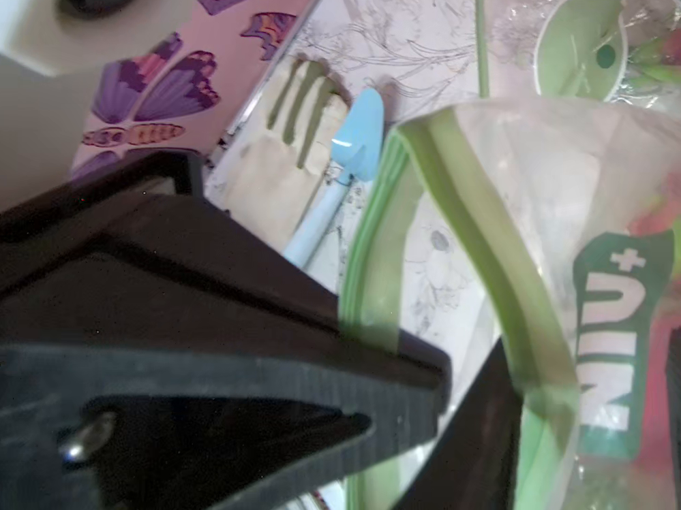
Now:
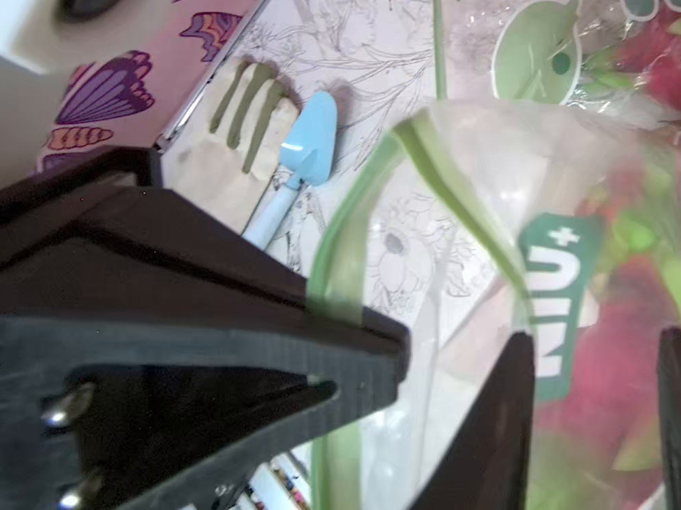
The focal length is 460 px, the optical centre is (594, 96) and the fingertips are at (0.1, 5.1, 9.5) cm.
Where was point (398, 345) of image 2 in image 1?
[438, 375]
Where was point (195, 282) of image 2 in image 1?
[222, 302]
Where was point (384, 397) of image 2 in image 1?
[422, 433]
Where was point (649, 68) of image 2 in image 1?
out of view
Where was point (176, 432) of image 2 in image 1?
[207, 460]
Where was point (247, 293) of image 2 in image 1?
[276, 315]
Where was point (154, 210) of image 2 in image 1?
[183, 221]
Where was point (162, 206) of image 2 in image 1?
[192, 217]
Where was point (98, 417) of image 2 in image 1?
[122, 446]
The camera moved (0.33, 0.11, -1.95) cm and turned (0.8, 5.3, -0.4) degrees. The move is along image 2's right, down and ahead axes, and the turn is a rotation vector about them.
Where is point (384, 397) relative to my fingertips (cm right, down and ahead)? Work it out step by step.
In image 1: (422, 433)
Lens distortion: small
Without the rotation = (422, 433) rotated by (-0.8, -5.3, 0.4) degrees = (367, 456)
Shift in y = 456 - 397 = 59 px
Pixels from centre = 456 - 96 = 360 px
Depth = (focal length * move down - pixels from centre * move ahead) / shift = (460 * 0.11 - 360 * (-1.95)) / 59 = (50.6 - (-702)) / 59 = 752.6 / 59 = 12.8 cm
Right of the camera: about -5.9 cm
Down from the camera: about 7.8 cm
Offset = (right, down, depth) - fingertips = (-5.9, 7.8, 12.8) - (0.1, 5.1, 9.5) = (-6.0, 2.7, 3.3) cm
Would the fingertips close on that exact spot? no
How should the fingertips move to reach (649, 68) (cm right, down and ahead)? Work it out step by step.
In image 1: out of view, so can't triangulate
Estimated depth: about 34.3 cm
Right of the camera = (x - centre x) * depth / focal length = (649 - 594) * 34.3 / 460 = 4.1 cm
Down from the camera = (y - centre y) * depth / focal length = (68 - 96) * 34.3 / 460 = -2.1 cm
Offset = (right, down, depth) - fingertips = (4.1, -2.1, 34.3) - (0.1, 5.1, 9.5) = (4.0, -7.2, 24.8) cm
Would the fingertips close on that exact spot? no
